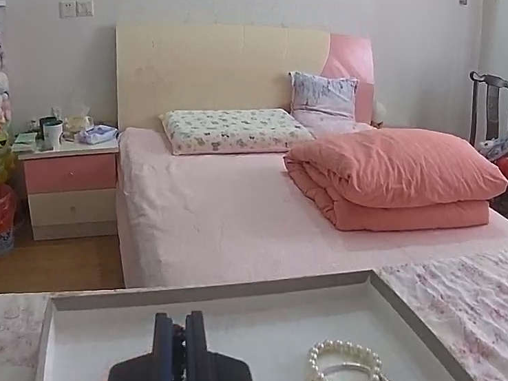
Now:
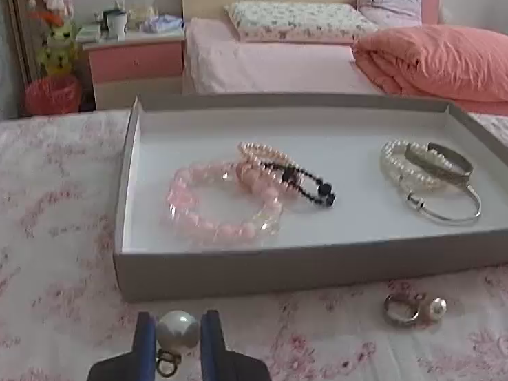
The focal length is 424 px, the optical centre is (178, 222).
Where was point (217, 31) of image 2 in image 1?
[151, 142]
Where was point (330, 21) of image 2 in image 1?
[263, 129]
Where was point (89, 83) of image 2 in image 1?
[23, 192]
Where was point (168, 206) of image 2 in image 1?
out of view
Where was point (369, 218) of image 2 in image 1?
out of view
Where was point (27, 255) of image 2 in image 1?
out of view
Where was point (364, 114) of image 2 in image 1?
[281, 297]
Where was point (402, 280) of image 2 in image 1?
out of view
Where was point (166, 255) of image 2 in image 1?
out of view
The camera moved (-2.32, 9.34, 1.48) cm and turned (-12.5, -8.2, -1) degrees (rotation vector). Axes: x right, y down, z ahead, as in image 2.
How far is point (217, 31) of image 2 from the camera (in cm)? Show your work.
In image 1: (151, 142)
Lens distortion: too large to triangulate
Estimated depth ≈ 178.5 cm
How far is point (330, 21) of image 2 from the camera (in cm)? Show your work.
In image 1: (263, 129)
Lens distortion: too large to triangulate
Estimated depth ≈ 162.5 cm
